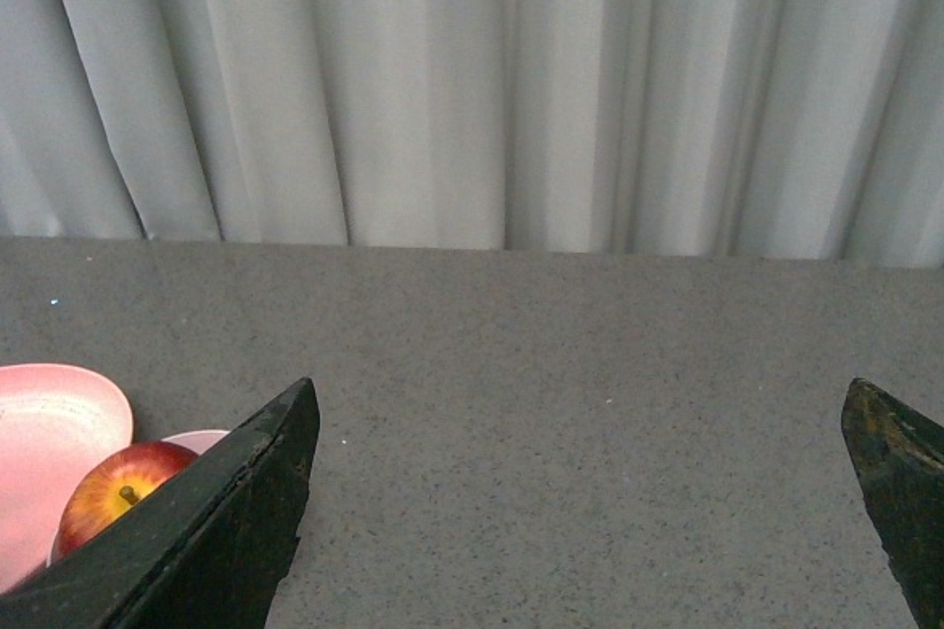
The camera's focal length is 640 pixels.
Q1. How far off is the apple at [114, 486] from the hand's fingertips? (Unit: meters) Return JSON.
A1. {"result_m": 0.324}

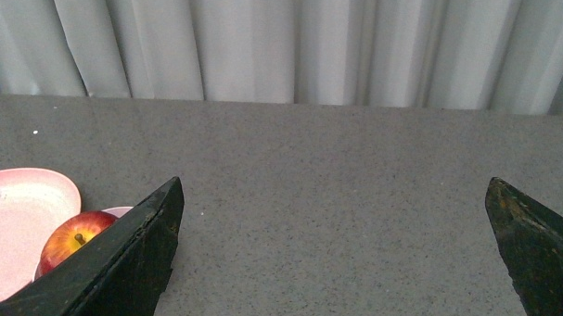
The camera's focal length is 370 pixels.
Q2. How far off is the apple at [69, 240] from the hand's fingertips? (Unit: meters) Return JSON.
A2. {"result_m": 0.320}

